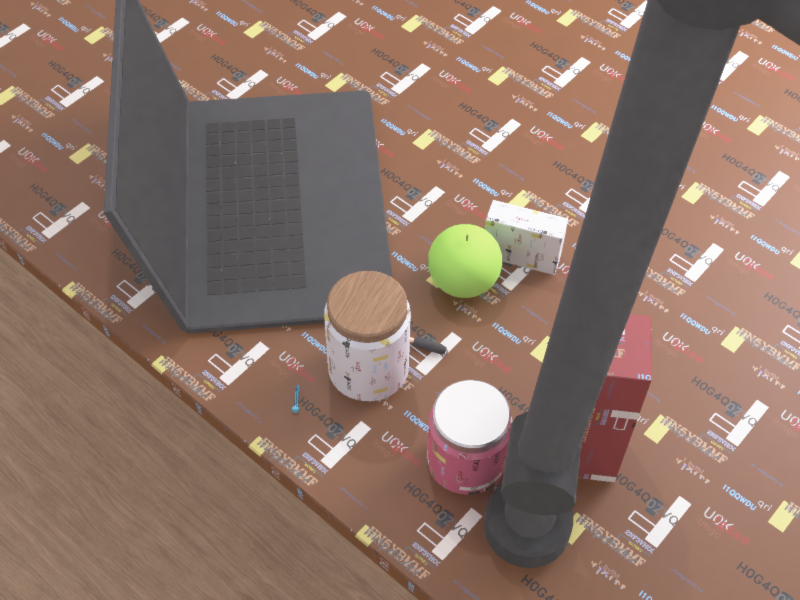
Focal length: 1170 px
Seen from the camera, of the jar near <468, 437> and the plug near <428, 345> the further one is the plug.
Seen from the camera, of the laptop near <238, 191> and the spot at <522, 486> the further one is the laptop near <238, 191>.
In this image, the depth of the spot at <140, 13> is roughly 4 feet.
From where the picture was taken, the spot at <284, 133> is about 5 feet away.
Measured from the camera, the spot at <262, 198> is 5 feet away.
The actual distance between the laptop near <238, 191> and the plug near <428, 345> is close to 1 foot.
